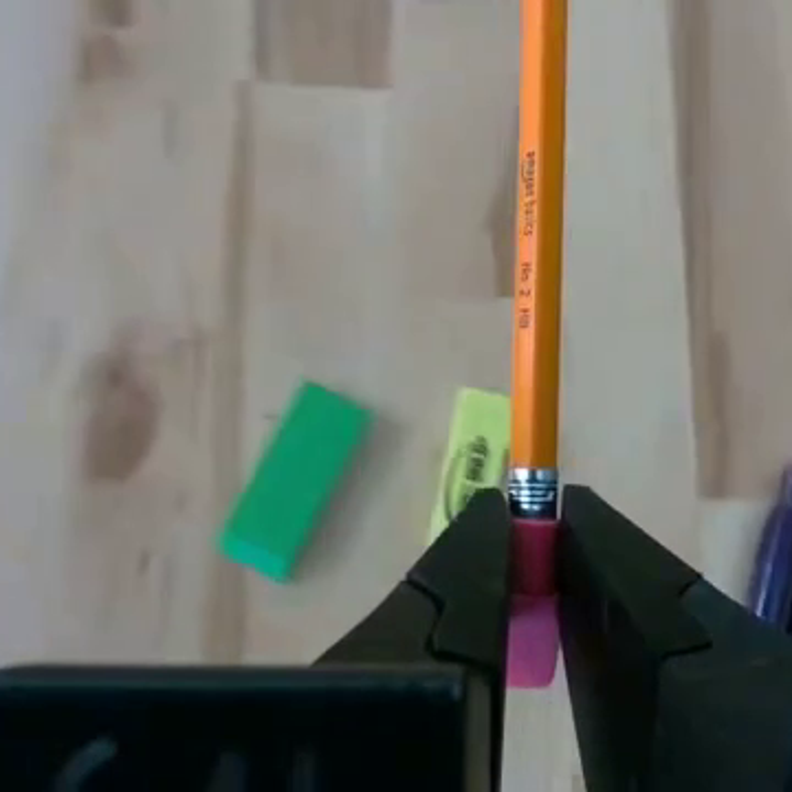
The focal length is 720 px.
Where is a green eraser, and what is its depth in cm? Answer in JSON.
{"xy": [322, 427], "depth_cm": 18.7}
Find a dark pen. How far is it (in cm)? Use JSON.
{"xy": [777, 579], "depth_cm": 19.2}
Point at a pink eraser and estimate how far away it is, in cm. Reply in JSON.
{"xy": [533, 652], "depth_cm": 9.2}
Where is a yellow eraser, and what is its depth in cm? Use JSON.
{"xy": [478, 441], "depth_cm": 19.2}
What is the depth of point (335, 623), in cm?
18.3
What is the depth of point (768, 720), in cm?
4.1
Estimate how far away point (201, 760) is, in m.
0.036
